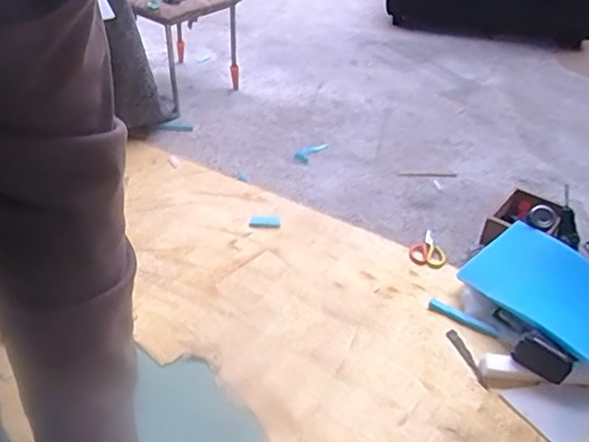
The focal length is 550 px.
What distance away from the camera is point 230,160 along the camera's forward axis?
81.49 inches

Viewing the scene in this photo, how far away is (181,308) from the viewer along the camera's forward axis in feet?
4.826

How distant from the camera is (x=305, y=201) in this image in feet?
6.195

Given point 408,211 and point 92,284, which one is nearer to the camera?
point 92,284

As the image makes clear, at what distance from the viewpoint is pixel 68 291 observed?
0.333 metres

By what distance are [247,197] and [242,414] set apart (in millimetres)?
832

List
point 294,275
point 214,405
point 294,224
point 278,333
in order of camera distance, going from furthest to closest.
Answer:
point 294,224 → point 294,275 → point 278,333 → point 214,405

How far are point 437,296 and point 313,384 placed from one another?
42.8cm

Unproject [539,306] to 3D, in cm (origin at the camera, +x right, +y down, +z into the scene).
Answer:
(57.5, 20.0, 134.2)

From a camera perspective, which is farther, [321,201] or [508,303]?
[321,201]

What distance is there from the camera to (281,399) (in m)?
1.255

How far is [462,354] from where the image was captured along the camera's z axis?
1.332m

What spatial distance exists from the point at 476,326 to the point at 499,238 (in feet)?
0.919

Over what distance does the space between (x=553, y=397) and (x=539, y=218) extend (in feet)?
1.489

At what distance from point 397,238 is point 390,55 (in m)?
1.416

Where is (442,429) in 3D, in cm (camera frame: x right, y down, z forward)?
(30.8, 43.5, 118.6)

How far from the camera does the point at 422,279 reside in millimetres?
1552

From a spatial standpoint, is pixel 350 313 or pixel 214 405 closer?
pixel 214 405

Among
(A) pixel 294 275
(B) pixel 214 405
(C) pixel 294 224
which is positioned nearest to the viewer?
(B) pixel 214 405

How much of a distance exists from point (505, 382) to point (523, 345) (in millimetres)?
95

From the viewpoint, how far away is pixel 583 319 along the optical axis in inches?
50.62

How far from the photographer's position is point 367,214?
180.8 centimetres

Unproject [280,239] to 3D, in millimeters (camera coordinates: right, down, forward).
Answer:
(-45, 55, 1681)
